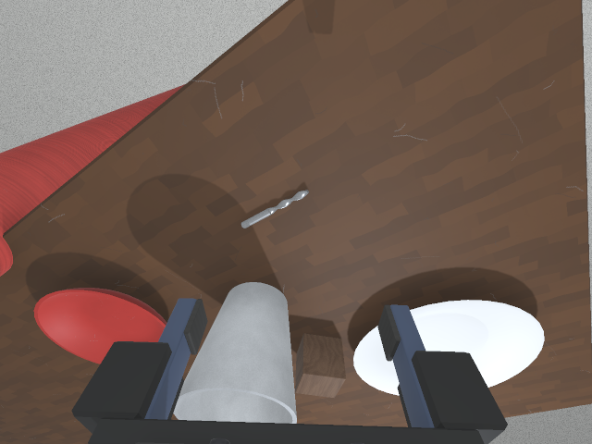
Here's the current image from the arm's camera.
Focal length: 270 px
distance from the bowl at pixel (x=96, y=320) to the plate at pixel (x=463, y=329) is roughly 14.7 inches
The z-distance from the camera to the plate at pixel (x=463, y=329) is 10.4 inches.
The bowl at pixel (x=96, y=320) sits 11.0 inches from the camera.
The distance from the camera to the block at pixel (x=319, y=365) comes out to 10.2 inches.
